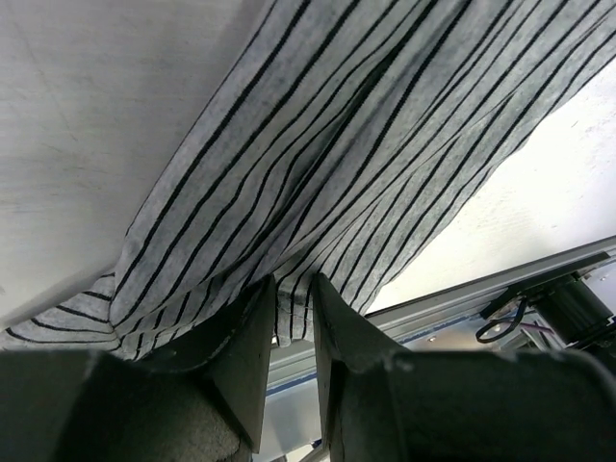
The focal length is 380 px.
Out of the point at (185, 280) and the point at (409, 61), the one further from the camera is the point at (185, 280).
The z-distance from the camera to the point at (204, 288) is 12.6 centimetres.
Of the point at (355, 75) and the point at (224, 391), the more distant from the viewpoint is the point at (355, 75).
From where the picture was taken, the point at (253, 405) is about 9.7 centimetres away.
